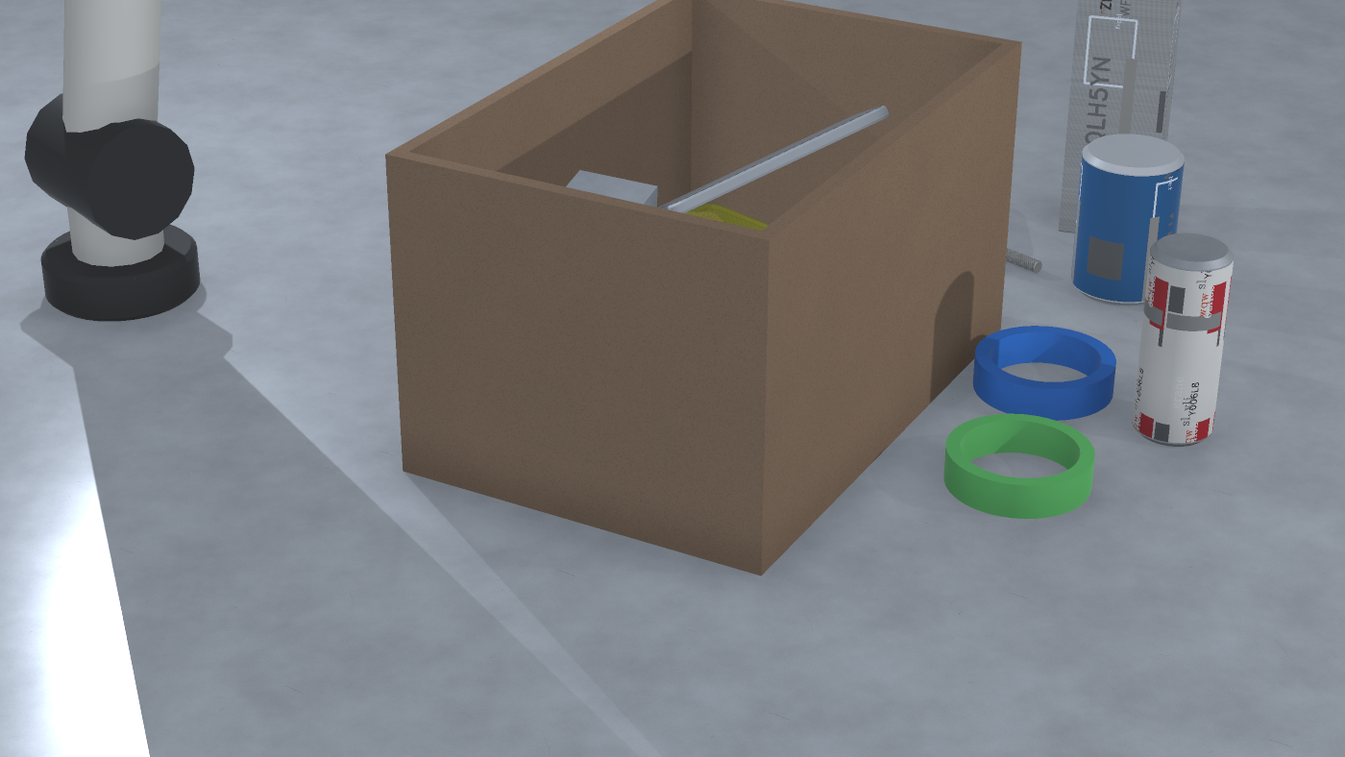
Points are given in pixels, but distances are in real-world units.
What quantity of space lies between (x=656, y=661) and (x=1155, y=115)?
0.703 meters

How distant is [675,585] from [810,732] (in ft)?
0.540

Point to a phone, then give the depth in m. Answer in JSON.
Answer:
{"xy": [776, 160], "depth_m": 1.529}

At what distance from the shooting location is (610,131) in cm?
166.9

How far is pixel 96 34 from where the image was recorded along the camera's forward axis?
1671 millimetres

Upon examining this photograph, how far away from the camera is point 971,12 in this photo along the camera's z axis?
7.764 feet

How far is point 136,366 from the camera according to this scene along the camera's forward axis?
1.677 metres

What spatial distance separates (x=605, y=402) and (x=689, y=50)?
0.402 meters

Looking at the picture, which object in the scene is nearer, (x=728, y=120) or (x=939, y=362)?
(x=939, y=362)

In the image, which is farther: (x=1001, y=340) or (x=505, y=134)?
(x=1001, y=340)

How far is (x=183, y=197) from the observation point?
1.737 meters

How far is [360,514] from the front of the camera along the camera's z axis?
149.8 centimetres

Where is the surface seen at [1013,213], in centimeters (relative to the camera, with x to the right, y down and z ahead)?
(27.3, -13.2, 192.1)

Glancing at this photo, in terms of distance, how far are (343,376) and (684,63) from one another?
0.339 metres

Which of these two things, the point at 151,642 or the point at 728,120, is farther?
the point at 728,120

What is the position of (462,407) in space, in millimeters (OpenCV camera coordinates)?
(-131, 18, 1498)

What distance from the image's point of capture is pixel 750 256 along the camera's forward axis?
1345 mm

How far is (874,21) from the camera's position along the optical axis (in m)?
1.667
